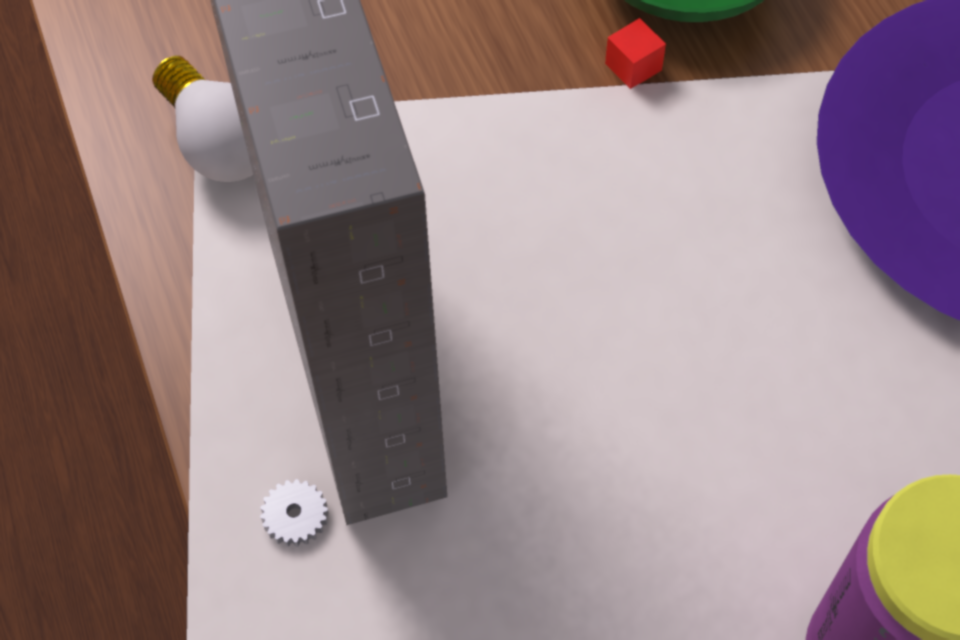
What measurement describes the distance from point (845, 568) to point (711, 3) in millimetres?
430

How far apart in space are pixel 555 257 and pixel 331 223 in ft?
1.119

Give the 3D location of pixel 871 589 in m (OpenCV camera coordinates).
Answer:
(0.166, 0.114, 0.638)

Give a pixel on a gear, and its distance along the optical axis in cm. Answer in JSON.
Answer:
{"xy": [299, 524], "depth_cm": 78.9}

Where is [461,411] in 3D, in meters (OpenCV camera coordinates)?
(-0.010, 0.050, 0.828)

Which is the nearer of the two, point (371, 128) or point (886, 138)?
point (371, 128)

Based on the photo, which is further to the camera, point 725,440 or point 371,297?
point 725,440

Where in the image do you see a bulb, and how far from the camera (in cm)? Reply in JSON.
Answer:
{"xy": [204, 121], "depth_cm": 85.9}

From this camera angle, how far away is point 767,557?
2.577ft

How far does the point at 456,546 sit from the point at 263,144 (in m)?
0.302

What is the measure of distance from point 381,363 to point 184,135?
279mm

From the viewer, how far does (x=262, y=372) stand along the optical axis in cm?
84.1

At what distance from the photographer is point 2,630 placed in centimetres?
154.3

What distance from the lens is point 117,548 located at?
1.586 meters

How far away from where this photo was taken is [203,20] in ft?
3.176

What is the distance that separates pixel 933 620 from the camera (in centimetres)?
61.4

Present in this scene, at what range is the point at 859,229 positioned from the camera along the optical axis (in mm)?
862

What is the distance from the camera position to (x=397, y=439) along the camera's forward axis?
723mm

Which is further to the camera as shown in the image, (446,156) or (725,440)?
(446,156)
